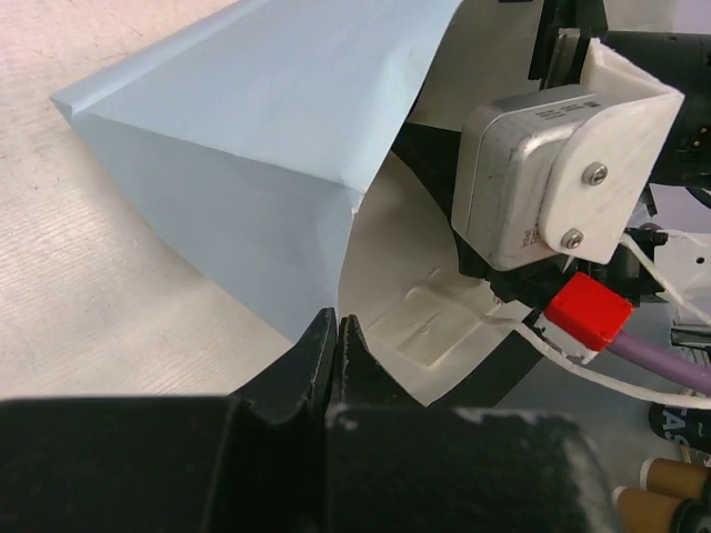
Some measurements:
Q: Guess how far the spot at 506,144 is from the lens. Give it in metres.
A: 0.105 m
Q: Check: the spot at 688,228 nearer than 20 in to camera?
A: Nope
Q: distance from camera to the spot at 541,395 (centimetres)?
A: 56.3 cm
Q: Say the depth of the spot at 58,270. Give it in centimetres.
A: 30.4 cm
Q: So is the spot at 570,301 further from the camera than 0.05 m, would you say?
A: Yep
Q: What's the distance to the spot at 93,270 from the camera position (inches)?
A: 12.4 in
